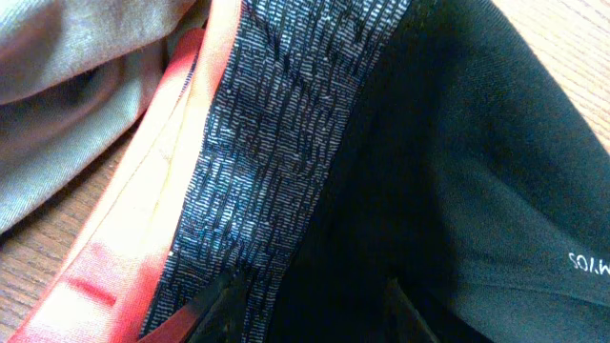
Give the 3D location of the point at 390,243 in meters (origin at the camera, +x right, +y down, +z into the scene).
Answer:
(0.032, 0.028, 0.121)

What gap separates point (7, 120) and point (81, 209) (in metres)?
0.04

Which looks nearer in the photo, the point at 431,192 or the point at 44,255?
the point at 44,255

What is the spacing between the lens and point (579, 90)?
0.574 feet

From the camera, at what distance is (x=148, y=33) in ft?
0.25

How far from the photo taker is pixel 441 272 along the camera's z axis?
12.4 centimetres

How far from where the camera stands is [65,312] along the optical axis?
0.290 ft

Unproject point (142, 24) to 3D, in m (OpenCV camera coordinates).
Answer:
(-0.040, -0.036, 0.074)

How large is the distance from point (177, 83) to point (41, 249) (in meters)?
0.07

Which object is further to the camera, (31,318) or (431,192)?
(431,192)

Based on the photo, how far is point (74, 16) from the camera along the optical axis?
62 mm

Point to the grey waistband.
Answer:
(257,171)

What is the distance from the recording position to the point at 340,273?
11.3cm

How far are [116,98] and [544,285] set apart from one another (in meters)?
0.18

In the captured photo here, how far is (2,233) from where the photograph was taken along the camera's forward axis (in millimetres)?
93

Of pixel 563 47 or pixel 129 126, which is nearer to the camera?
pixel 129 126

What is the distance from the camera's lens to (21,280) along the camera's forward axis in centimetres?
9.2

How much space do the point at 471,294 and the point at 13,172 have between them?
158 mm
